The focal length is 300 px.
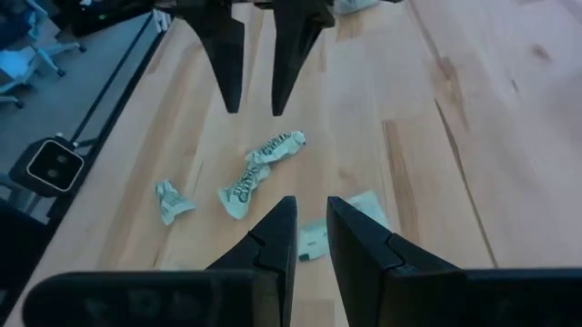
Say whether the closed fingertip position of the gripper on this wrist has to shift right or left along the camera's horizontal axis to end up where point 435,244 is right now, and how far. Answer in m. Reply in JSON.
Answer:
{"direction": "right", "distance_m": 0.076}

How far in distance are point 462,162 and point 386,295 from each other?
0.560 feet

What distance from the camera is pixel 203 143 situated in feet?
0.97

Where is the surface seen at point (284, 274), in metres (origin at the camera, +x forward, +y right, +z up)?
(0.059, -0.001, -0.023)

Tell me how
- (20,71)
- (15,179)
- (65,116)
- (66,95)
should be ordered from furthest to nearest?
(20,71) → (66,95) → (65,116) → (15,179)

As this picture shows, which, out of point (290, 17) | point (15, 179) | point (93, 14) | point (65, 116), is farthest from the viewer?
point (65, 116)

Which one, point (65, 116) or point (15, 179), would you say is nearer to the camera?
point (15, 179)

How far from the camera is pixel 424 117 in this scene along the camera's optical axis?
0.756 ft

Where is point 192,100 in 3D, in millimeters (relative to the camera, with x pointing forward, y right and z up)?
(350, -113, 72)

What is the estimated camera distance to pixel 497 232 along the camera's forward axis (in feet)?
0.55

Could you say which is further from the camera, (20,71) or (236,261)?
(20,71)

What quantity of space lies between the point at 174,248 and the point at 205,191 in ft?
0.17

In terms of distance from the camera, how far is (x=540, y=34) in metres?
0.24

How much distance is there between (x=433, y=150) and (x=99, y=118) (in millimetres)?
2433

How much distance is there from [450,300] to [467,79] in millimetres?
247

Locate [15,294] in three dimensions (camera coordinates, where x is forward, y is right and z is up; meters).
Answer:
(0.256, -0.237, -0.117)

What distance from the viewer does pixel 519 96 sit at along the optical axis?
8.43 inches

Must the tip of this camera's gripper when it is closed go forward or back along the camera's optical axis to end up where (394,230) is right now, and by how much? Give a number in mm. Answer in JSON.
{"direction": "forward", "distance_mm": 78}

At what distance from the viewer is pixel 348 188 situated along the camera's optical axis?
0.21 m

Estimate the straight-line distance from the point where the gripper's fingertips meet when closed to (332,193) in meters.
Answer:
0.11

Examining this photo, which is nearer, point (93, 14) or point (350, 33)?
point (350, 33)

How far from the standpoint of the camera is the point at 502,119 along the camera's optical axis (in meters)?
0.21

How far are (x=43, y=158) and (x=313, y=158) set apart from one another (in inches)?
10.46

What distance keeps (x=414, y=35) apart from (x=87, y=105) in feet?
8.73

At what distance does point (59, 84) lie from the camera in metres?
2.77

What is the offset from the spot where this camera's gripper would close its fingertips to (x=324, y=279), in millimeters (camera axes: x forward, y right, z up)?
(73, 12, -54)

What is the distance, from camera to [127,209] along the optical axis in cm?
27.6
